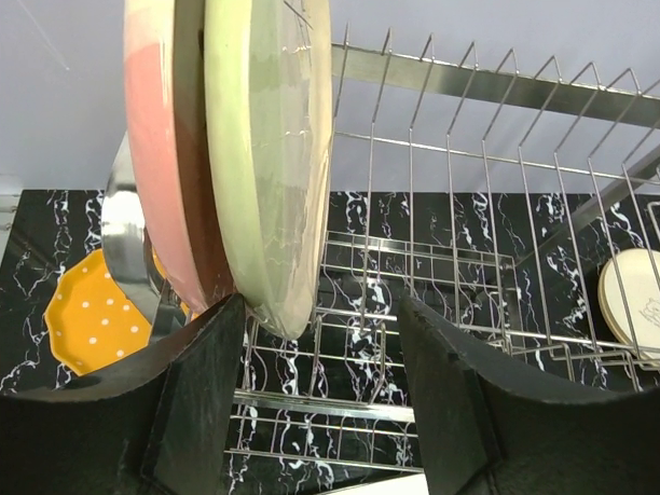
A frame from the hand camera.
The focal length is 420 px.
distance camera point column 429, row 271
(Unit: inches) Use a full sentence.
In camera coordinates, point column 429, row 271 has a depth of 25.4 inches.

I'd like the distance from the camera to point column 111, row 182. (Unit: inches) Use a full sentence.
The range from the camera to point column 111, row 182 is 7.2 inches.

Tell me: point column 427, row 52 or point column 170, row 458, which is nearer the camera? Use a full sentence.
Comparing point column 427, row 52 with point column 170, row 458, the nearer to the camera is point column 170, row 458.

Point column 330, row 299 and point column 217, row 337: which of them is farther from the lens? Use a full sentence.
From the camera's viewpoint, the farther of point column 330, row 299 and point column 217, row 337 is point column 330, row 299.

